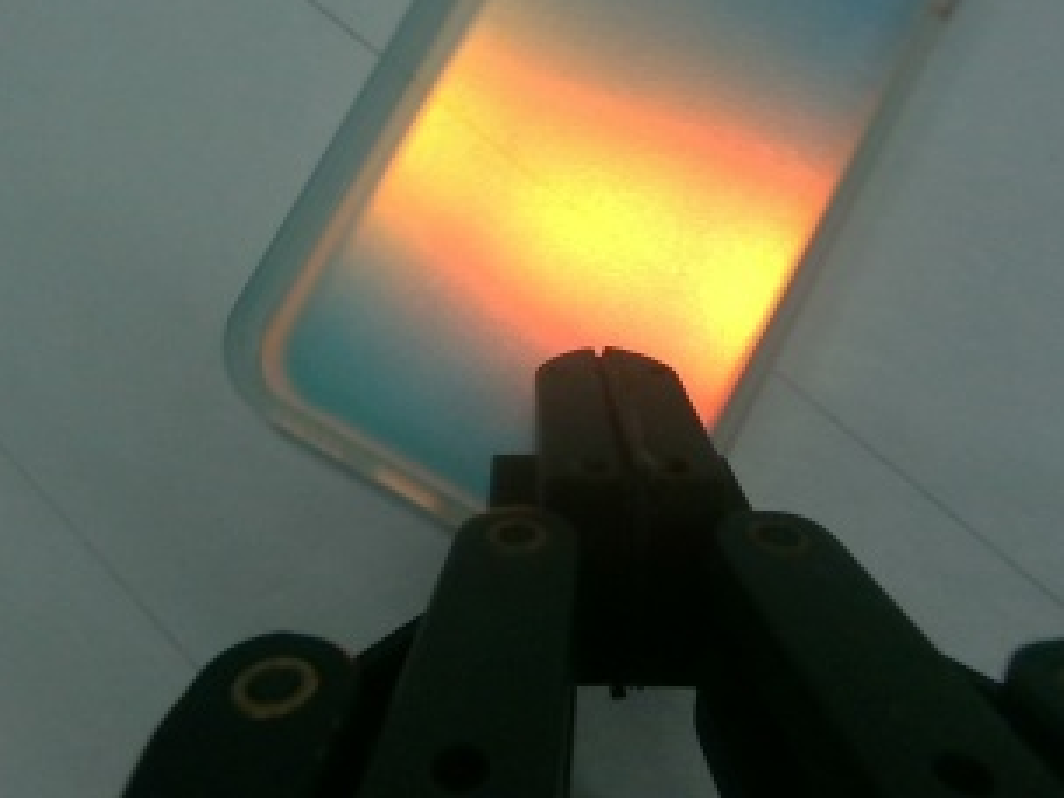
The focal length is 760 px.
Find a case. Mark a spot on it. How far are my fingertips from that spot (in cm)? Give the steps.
Where the fingertips would meet: pixel (590, 421), depth ≈ 11.2 cm
Case: pixel (579, 204), depth ≈ 12.1 cm
Ahead = object depth − fingertip depth = 12.1 − 11.2 = 0.9 cm
Right of the fingertips ≈ -0.1 cm
Down from the fingertips ≈ -3.4 cm
Total distance = √(ahead² + right² + down²) = √(0.9² + (-0.1)² + (-3.4)²) = 3.5 cm
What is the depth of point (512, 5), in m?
0.127
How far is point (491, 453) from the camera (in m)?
0.117
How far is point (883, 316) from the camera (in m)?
0.112
